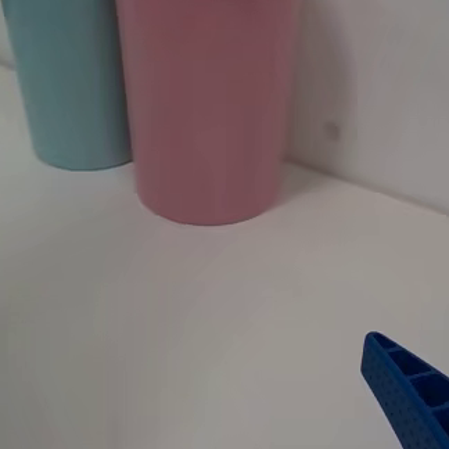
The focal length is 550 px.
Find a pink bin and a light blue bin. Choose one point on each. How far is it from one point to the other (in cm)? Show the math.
Pink bin: at (208, 53), depth ≈ 41.5 cm
Light blue bin: at (58, 7), depth ≈ 49.9 cm
Offset in the image plane ≈ 14.5 cm
Depth offset = 49.9 − 41.5 = 8.4 cm
Straight-line distance = √(offset in the image plane² + depth offset²) = √(14.5² + 8.4²) = 16.8 cm
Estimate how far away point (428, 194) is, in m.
0.517
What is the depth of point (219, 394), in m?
0.360
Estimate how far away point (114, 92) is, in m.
0.556
